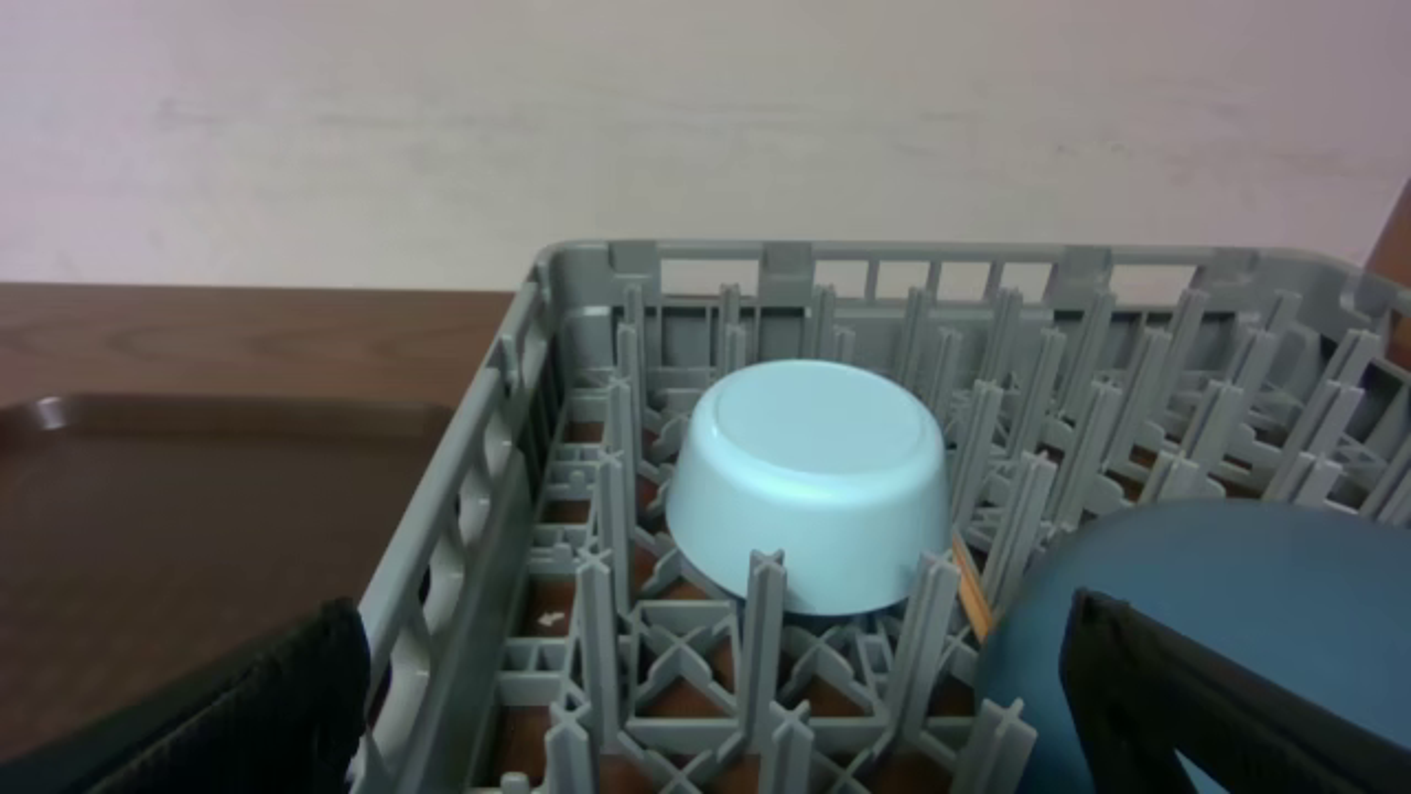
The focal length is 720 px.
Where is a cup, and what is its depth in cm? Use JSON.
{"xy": [816, 486], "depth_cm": 24.3}
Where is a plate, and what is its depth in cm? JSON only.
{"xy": [1257, 578], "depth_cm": 20.6}
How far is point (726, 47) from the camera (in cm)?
52.0
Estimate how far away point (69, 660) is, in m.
0.286
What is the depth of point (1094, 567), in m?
0.221
